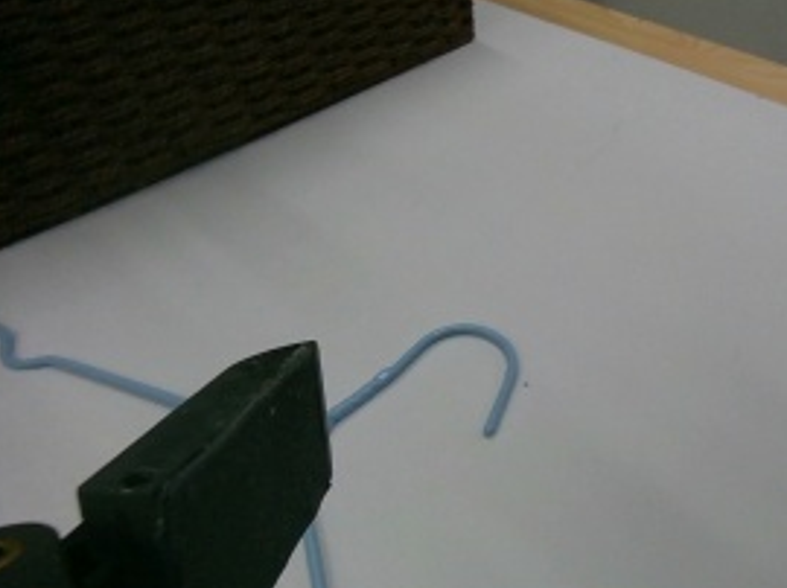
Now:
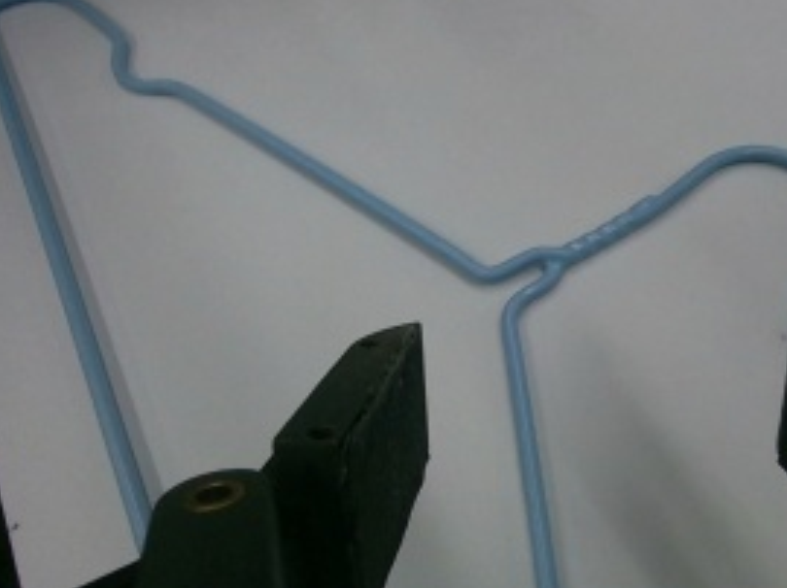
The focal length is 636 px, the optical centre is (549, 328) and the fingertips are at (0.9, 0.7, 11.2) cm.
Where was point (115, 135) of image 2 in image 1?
[1, 400]
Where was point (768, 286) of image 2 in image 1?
[467, 410]
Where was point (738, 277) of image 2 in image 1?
[446, 407]
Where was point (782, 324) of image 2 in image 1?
[477, 432]
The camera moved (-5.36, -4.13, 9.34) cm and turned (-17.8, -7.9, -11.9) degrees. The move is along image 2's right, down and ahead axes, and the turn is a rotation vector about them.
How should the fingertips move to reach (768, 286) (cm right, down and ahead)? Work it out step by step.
In image 1: (467, 410)
Lens distortion: small
Corrected for the turn = (467, 410) rotated by (17.8, 7.9, 11.9) degrees = (560, 202)
Parallax in x = 560 - 768 = -208 px
Pixels from centre = 560 - 549 = 11 px
Depth = (focal length * move right - pixels from centre * move ahead) / parallax = (636 * (-5.36) - 11 * 9.34) / (-208) = (-3408.96 - 102.74) / (-208) = -3511.7 / (-208) = 16.9 cm
Right of the camera = (x - centre x) * depth / focal length = (768 - 549) * 16.9 / 636 = 5.8 cm
Down from the camera = (y - centre y) * depth / focal length = (286 - 328) * 16.9 / 636 = -1.1 cm
From the fingertips = (right, down, depth) - fingertips = (5.8, -1.1, 16.9) - (0.9, 0.7, 11.2) = (4.9, -1.8, 5.7) cm
Would the fingertips close on that exact spot? no
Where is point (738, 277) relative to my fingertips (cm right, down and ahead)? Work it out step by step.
In image 1: (446, 407)
Lens distortion: small
Corrected for the turn = (446, 407) rotated by (17.8, 7.9, 11.9) degrees = (540, 195)
Parallax in x = 540 - 738 = -198 px
Pixels from centre = 540 - 549 = -9 px
Depth = (focal length * move right - pixels from centre * move ahead) / parallax = (636 * (-5.36) - (-9) * 9.34) / (-198) = (-3408.96 - (-84.06)) / (-198) = -3324.9 / (-198) = 16.8 cm
Right of the camera = (x - centre x) * depth / focal length = (738 - 549) * 16.8 / 636 = 5.0 cm
Down from the camera = (y - centre y) * depth / focal length = (277 - 328) * 16.8 / 636 = -1.3 cm
From the fingertips = (right, down, depth) - fingertips = (5.0, -1.3, 16.8) - (0.9, 0.7, 11.2) = (4.1, -2.0, 5.6) cm
Would the fingertips close on that exact spot? no
